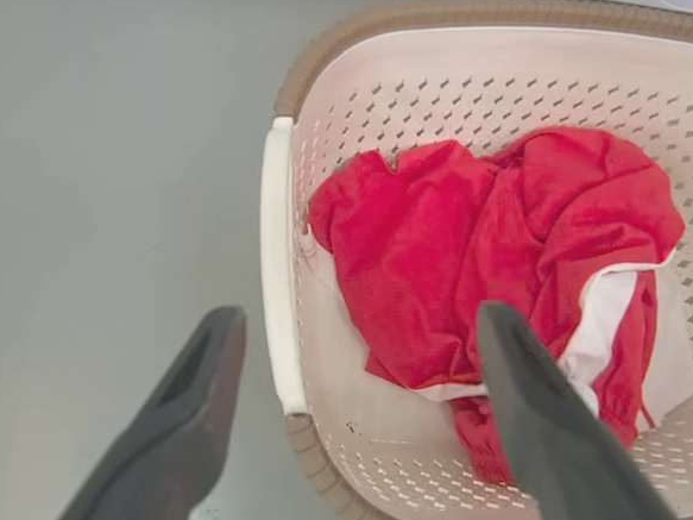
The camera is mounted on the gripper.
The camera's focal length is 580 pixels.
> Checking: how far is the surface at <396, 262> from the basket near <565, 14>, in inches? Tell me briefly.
Approximately 6.5 inches.
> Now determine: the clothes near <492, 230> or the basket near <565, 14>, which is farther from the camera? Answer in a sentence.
The clothes are the farther one.
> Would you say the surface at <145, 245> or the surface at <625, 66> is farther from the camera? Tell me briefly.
Probably the surface at <145, 245>.
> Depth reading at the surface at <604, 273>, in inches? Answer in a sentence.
The surface at <604, 273> sits about 12.0 inches away.
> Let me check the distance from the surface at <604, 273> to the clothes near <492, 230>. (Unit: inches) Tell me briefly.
Looks like 2.9 inches.
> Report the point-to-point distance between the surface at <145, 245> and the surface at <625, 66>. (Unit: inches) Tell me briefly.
Roughly 11.8 inches in a straight line.
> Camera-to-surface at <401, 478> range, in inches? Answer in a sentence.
Its depth is about 11.6 inches.
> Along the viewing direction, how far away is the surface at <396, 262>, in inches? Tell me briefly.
Around 14.3 inches.
